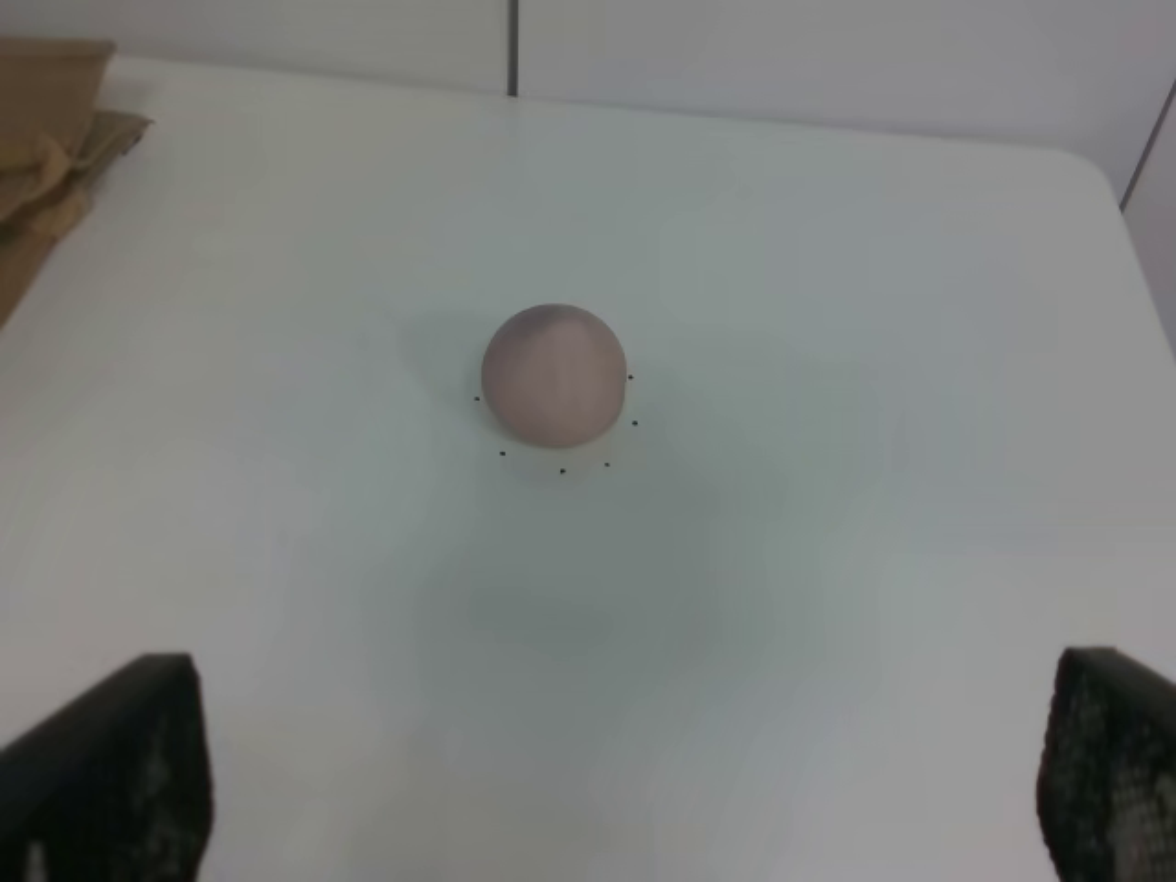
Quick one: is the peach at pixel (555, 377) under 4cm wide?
no

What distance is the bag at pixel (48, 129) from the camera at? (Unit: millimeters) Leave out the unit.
616

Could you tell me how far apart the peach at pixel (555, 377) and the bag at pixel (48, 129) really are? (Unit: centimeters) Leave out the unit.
34.1

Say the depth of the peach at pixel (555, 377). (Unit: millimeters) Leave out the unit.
483

